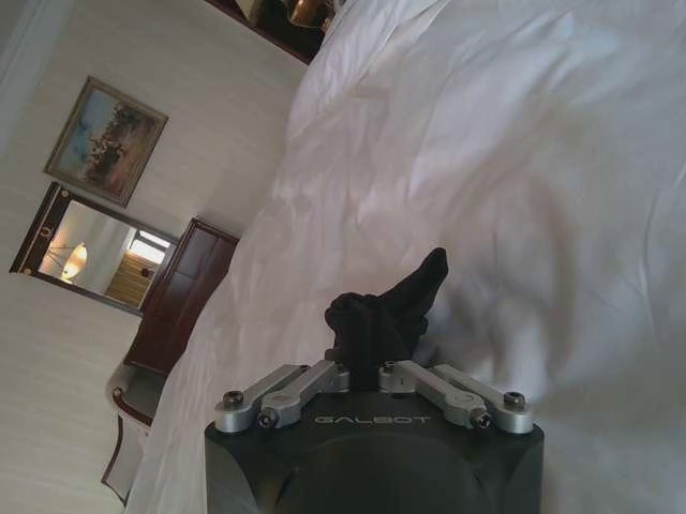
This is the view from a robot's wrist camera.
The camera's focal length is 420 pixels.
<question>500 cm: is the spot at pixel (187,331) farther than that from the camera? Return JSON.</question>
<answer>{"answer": false}</answer>
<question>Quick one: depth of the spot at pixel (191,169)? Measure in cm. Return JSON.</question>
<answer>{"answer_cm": 338.8}</answer>
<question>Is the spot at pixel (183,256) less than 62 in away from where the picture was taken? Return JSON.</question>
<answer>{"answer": false}</answer>
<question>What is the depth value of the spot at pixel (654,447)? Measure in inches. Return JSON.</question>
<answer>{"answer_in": 5.5}</answer>
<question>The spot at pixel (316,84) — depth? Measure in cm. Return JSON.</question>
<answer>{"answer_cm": 113.5}</answer>
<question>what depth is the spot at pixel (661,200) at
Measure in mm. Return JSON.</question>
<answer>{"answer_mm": 162}</answer>
